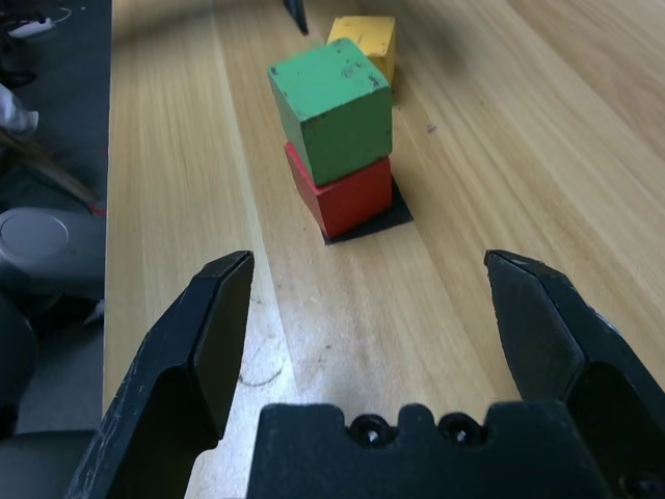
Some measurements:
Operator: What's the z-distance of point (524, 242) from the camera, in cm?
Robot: 20.1cm, roughly.
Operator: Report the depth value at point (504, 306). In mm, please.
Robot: Somewhere near 112mm.
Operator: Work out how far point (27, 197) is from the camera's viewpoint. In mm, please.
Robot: That's 1351mm.
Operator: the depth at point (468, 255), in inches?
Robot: 8.0in.
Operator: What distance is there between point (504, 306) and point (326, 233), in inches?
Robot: That's roughly 4.5in.
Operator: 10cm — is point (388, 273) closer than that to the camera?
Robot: no
